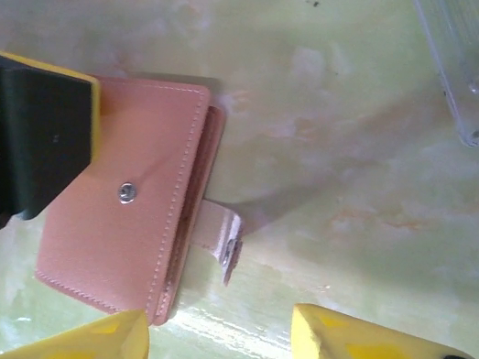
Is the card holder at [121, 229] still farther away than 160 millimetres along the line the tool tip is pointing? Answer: No
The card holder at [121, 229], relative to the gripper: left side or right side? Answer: Left
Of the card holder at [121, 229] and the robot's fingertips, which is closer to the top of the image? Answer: The card holder at [121, 229]
